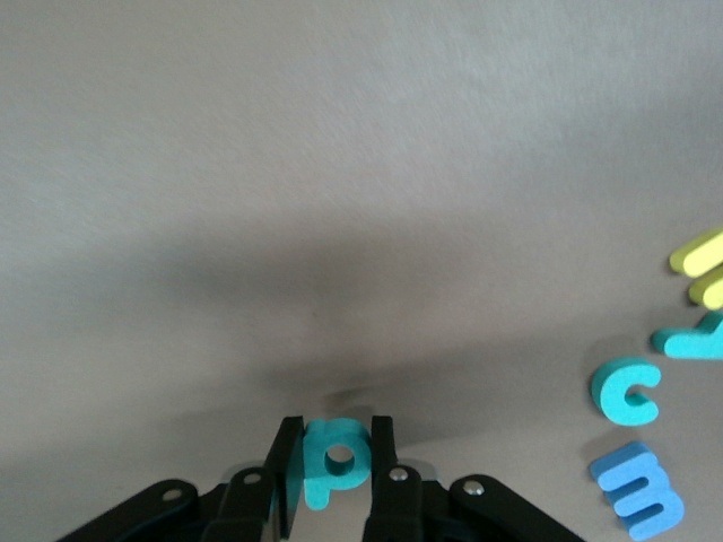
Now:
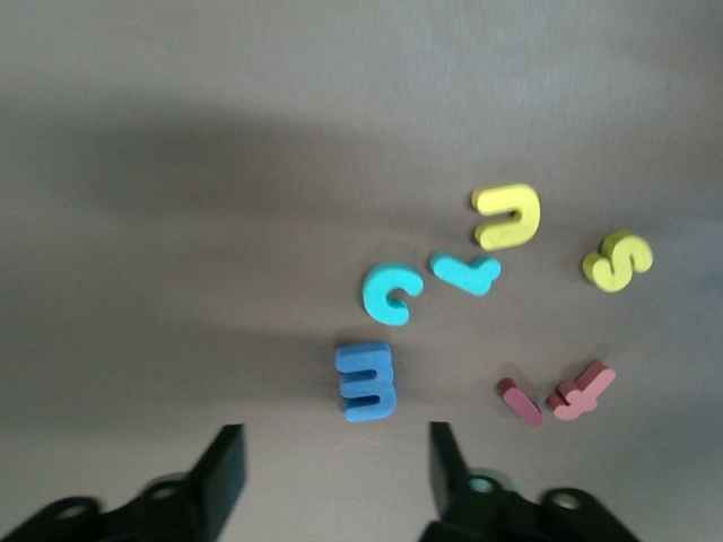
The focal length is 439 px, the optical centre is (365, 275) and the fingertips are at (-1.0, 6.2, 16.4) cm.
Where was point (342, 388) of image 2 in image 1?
[616, 507]
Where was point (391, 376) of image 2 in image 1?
[665, 478]
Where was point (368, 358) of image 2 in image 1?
[632, 466]
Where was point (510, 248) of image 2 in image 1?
out of view
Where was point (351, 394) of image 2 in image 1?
[629, 511]
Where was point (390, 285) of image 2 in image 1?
[624, 384]
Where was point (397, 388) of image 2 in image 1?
[676, 489]
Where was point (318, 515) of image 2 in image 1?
out of view
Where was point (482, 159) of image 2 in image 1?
[665, 222]
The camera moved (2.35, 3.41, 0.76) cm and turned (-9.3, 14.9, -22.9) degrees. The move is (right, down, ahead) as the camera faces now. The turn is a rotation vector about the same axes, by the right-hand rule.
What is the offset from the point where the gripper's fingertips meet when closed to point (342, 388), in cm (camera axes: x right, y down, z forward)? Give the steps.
In image 1: (616, 507)
Lens distortion: small
With the camera's turn undone = (616, 507) rotated by (9.3, -14.9, 22.9) degrees = (394, 456)
Disparity in y = 456 - 388 = 68 px
Pixels from centre = 456 - 275 = 181 px
Depth = (focal length * move down - pixels from centre * move ahead) / disparity = (439 * 3.41 - 181 * 0.76) / 68 = (1496.99 - 137.56) / 68 = 1359.43 / 68 = 20.0 cm
Right of the camera = (x - centre x) * depth / focal length = (342 - 365) * 20.0 / 439 = -1.0 cm
Down from the camera = (y - centre y) * depth / focal length = (388 - 275) * 20.0 / 439 = 5.1 cm
Offset = (right, down, depth) - fingertips = (-1.0, 5.1, 20.0) - (-1.0, 6.2, 16.4) = (0.0, -1.1, 3.6) cm
Between the fingers? no
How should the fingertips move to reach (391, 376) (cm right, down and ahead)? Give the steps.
In image 1: (665, 478)
Lens distortion: small
With the camera's turn undone = (665, 478) rotated by (9.3, -14.9, 22.9) degrees = (440, 445)
Disparity in y = 445 - 376 = 69 px
Pixels from centre = 445 - 275 = 170 px
Depth = (focal length * move down - pixels from centre * move ahead) / disparity = (439 * 3.41 - 170 * 0.76) / 69 = (1496.99 - 129.2) / 69 = 1367.79 / 69 = 19.8 cm
Right of the camera = (x - centre x) * depth / focal length = (391 - 365) * 19.8 / 439 = 1.2 cm
Down from the camera = (y - centre y) * depth / focal length = (376 - 275) * 19.8 / 439 = 4.6 cm
Offset = (right, down, depth) - fingertips = (1.2, 4.6, 19.8) - (-1.0, 6.2, 16.4) = (2.2, -1.6, 3.4) cm
Between the fingers? no
